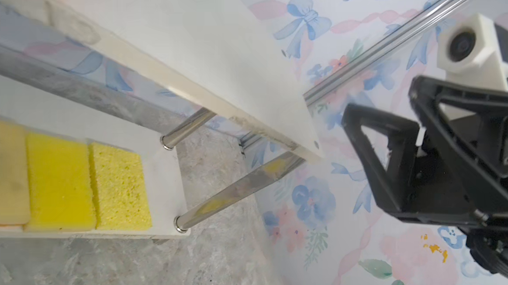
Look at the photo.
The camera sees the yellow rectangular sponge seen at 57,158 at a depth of 37.1cm.
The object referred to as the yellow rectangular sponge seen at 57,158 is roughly 11.5cm long.
